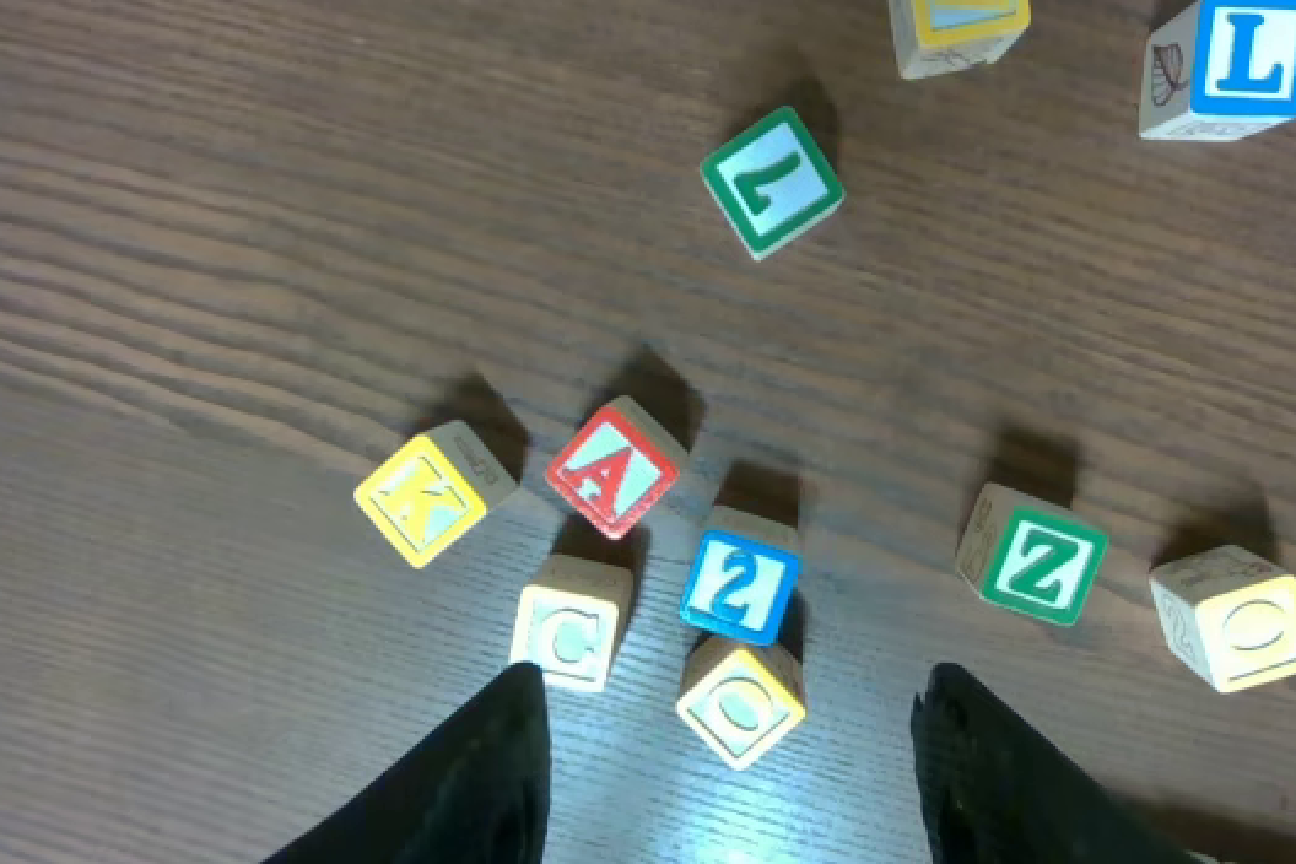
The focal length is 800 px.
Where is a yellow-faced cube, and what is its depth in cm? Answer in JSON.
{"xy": [1228, 597], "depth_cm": 22.7}
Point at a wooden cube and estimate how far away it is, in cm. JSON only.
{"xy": [575, 602], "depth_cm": 23.6}
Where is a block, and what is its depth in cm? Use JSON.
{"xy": [1228, 57], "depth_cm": 20.7}
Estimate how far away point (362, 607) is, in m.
0.27
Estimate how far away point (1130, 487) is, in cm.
25.4
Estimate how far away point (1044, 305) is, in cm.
24.7
